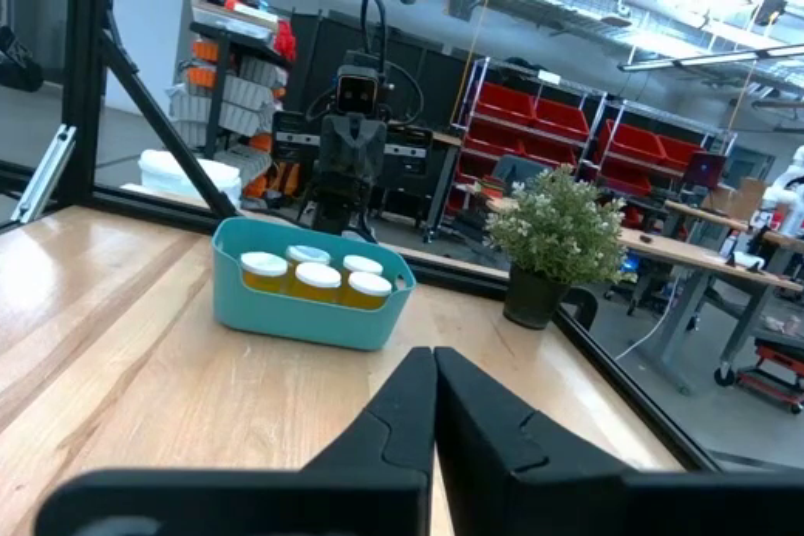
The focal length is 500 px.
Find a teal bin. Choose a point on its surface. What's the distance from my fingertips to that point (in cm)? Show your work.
Where the fingertips would meet: pixel (430, 365), depth: about 10.9 cm
Teal bin: pixel (249, 309), depth: about 46.9 cm
Forward = object depth - fingertip depth = 46.9 - 10.9 = 36.0 cm
Right of the fingertips: about -13.4 cm
Down from the fingertips: about 0.9 cm
Distance = sqrt(forward^2 + right^2 + down^2) = sqrt(36.0^2 + (-13.4)^2 + 0.9^2) = 38.4 cm
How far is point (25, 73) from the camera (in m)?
0.861
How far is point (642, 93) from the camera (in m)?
4.755
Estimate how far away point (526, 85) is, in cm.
421.3
